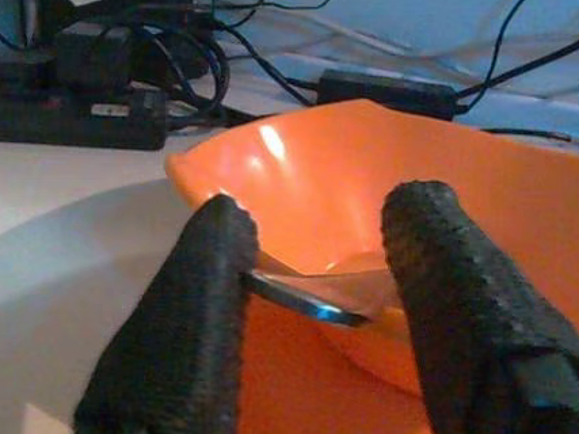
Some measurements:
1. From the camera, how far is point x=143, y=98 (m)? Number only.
0.386
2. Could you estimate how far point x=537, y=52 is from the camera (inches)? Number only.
19.7
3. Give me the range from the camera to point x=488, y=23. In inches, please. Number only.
20.1
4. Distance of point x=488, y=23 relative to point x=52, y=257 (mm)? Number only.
445
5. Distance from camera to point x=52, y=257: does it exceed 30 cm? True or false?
False.
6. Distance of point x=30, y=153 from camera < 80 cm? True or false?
True.
